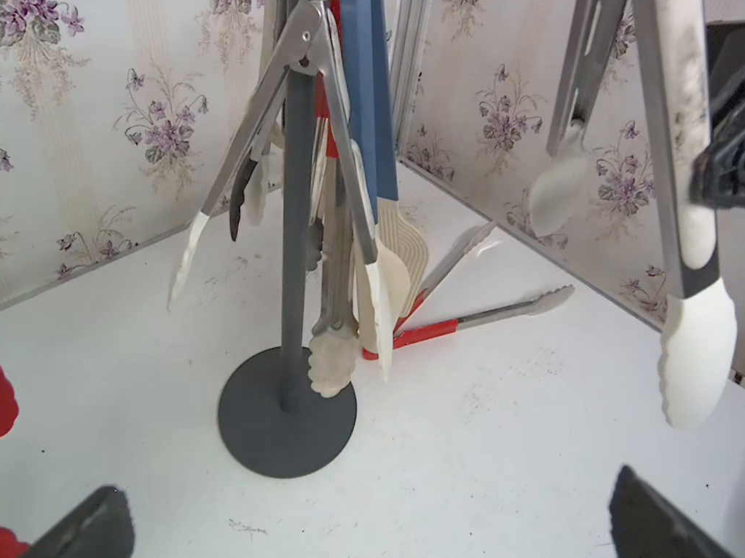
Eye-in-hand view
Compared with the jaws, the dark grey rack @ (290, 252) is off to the left.
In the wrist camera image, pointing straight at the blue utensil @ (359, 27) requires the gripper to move up.
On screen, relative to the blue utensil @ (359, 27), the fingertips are lower.
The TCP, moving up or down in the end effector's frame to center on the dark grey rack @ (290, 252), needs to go 9.7 cm down.
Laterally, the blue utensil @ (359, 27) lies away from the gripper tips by 0.7 cm to the left.
